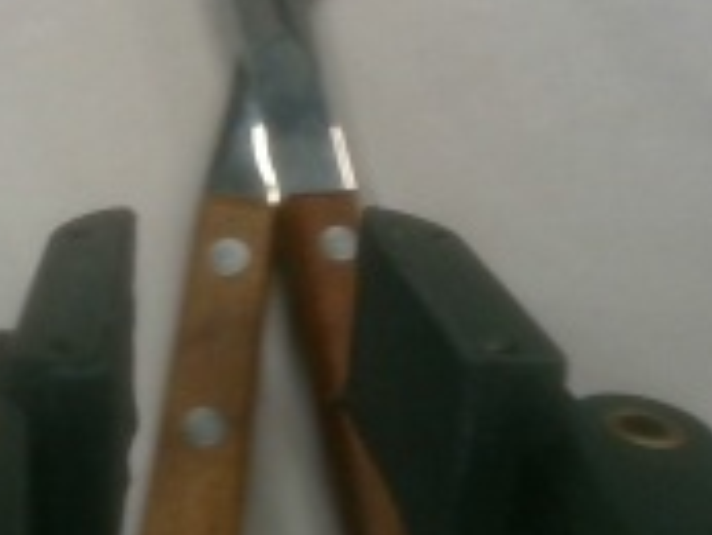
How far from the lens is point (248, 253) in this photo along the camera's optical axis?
0.144 m

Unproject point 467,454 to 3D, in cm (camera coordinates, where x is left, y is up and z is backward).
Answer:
(-0.9, -1.5, -7.8)

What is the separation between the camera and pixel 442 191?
0.534 feet

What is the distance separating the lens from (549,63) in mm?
172

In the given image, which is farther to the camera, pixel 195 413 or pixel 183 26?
pixel 183 26

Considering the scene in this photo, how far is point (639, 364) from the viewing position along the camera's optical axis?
0.516 ft

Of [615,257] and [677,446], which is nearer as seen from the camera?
[677,446]

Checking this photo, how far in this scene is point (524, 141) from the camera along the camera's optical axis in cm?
16.7

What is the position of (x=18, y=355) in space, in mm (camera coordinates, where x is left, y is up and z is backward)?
(29, -8, -74)

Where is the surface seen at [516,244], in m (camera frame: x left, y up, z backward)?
(-0.026, 0.004, -0.161)

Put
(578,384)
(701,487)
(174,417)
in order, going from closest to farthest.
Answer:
(701,487) < (174,417) < (578,384)

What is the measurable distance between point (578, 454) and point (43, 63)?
13.0 cm

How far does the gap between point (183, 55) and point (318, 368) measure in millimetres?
65

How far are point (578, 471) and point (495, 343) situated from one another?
0.013 m

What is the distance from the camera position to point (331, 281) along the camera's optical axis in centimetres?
14.3

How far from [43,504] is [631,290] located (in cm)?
11.3

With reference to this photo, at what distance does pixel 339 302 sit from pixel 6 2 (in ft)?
0.301

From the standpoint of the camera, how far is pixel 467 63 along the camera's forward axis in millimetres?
171

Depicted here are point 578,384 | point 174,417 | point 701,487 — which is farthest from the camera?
point 578,384

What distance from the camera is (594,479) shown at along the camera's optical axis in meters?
0.070

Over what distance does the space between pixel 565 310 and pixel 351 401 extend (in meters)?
0.067

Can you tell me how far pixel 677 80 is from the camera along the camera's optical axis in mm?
173

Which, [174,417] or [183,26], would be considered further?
[183,26]
